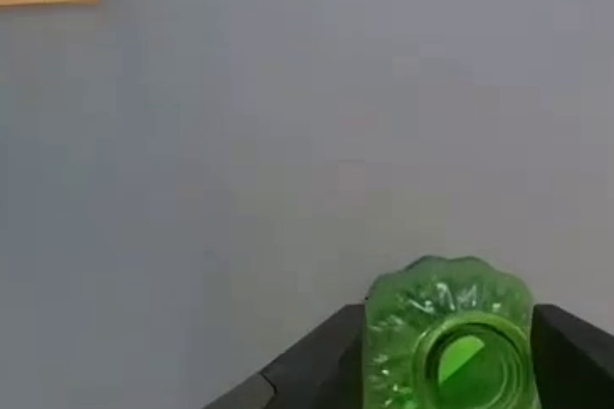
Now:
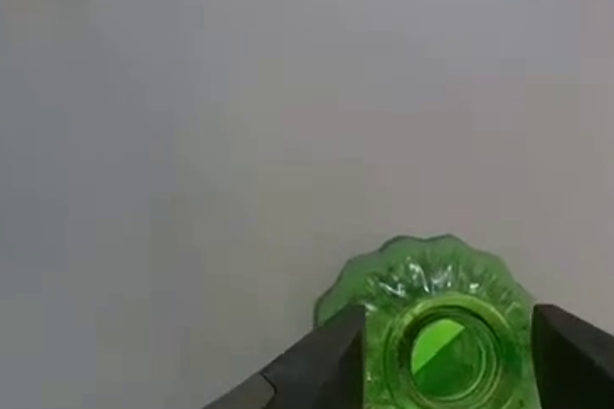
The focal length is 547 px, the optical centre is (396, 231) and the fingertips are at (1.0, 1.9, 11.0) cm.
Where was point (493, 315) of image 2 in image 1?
[516, 333]
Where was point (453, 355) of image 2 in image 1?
[475, 369]
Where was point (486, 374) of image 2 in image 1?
[508, 388]
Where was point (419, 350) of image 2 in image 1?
[445, 364]
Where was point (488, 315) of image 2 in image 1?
[511, 333]
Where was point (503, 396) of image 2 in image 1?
out of view
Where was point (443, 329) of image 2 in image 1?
[468, 344]
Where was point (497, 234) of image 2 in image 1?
[518, 250]
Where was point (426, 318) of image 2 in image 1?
[452, 335]
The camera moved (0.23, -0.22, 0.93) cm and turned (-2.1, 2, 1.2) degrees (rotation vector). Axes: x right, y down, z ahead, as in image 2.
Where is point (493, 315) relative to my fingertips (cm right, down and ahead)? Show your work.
Same point in image 1: (516, 333)
Lens distortion: small
Without the rotation = (516, 333) rotated by (2.1, -2, -1.2) degrees = (497, 309)
Parallax in y = 309 - 315 = -6 px, too small to triangulate
Estimated depth ≈ 11.1 cm
Right of the camera = (x - centre x) * depth / focal length = (493 - 396) * 11.1 / 547 = 2.0 cm
Down from the camera = (y - centre y) * depth / focal length = (315 - 231) * 11.1 / 547 = 1.7 cm
From the fingertips = (right, down, depth) - fingertips = (2.0, 1.7, 11.1) - (1.0, 1.9, 11.0) = (1.0, -0.2, 0.1) cm
Between the fingers? yes
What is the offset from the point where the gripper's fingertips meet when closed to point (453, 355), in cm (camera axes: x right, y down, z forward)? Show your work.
Same point in image 1: (475, 369)
Lens distortion: small
Without the rotation = (475, 369) rotated by (2.1, -2, -1.2) degrees = (458, 346)
Parallax in y = 346 - 355 = -9 px, too small to triangulate
Estimated depth ≈ 10.9 cm
Right of the camera = (x - centre x) * depth / focal length = (453 - 396) * 10.9 / 547 = 1.1 cm
Down from the camera = (y - centre y) * depth / focal length = (355 - 231) * 10.9 / 547 = 2.5 cm
From the fingertips = (right, down, depth) - fingertips = (1.1, 2.5, 10.9) - (1.0, 1.9, 11.0) = (0.1, 0.6, -0.1) cm
Between the fingers? yes
